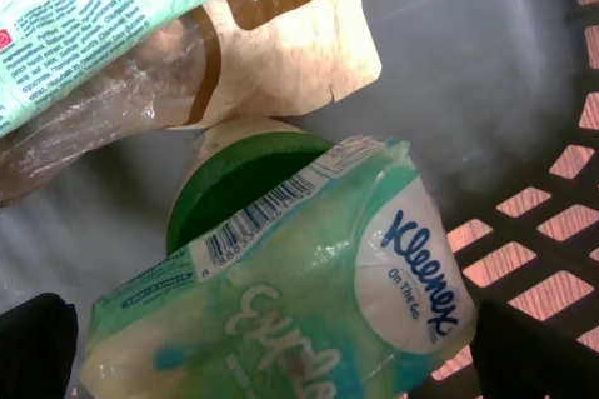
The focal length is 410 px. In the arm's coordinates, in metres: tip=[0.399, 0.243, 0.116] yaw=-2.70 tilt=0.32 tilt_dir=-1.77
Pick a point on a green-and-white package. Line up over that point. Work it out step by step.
Green-and-white package: pixel (308, 304)
Where the gripper would land: (259, 318)
Gap right in the picture ≈ 0.005 m
Gap up in the picture ≈ 0.013 m
Picture right, in the arm's axes = (cos(yaw), sin(yaw)) = (cos(-2.70), sin(-2.70)) = (-0.904, -0.427)
Picture up, in the arm's axes = (-sin(yaw), cos(yaw)) = (0.427, -0.904)
Move = gap right × picture right + gap up × picture up = 0.005 × (-0.904, -0.427) + 0.013 × (0.427, -0.904) = (0.001, -0.014) m
Goal = tip + move = (0.399, 0.243) + (0.001, -0.014) = (0.400, 0.229) m
Length of the move = √(0.001² + (-0.014)²) = 0.014 m
Lined up before moving (within 0.02 m)? 0.014 < 0.02, so yes
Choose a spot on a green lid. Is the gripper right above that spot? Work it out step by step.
Green lid: pixel (258, 161)
Where the gripper would land: (259, 318)
Gap right in the picture ≈ 0.001 m
Gap up in the picture ≈ 0.035 m
Picture right, in the arm's axes = (cos(yaw), sin(yaw)) = (cos(-2.70), sin(-2.70)) = (-0.904, -0.427)
Picture up, in the arm's axes = (-sin(yaw), cos(yaw)) = (0.427, -0.904)
Move = gap right × picture right + gap up × picture up = 0.001 × (-0.904, -0.427) + 0.035 × (0.427, -0.904) = (0.014, -0.032) m
Goal = tip + move = (0.399, 0.243) + (0.014, -0.032) = (0.413, 0.211) m
Length of the move = √(0.014² + (-0.032)²) = 0.035 m
Lined up (within 0.02 m)? 0.035 ≥ 0.02, so no
